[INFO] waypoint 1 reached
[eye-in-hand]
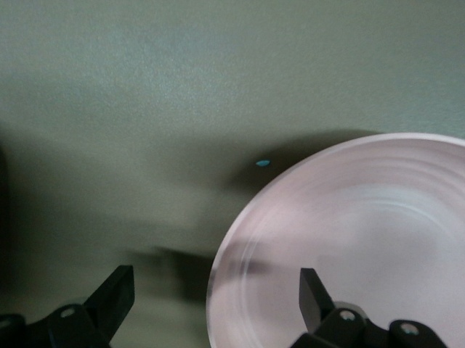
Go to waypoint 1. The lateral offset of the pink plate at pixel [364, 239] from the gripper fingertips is 8.9 cm right.
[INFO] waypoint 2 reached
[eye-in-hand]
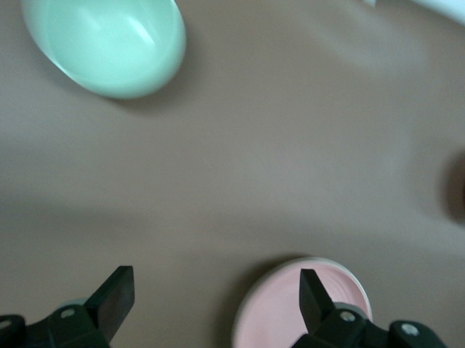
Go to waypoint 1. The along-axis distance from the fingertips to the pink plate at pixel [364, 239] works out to 0.8 cm.
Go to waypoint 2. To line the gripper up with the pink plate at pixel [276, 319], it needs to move 6.3 cm right.
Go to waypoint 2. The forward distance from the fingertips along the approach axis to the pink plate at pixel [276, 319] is 18.1 cm.
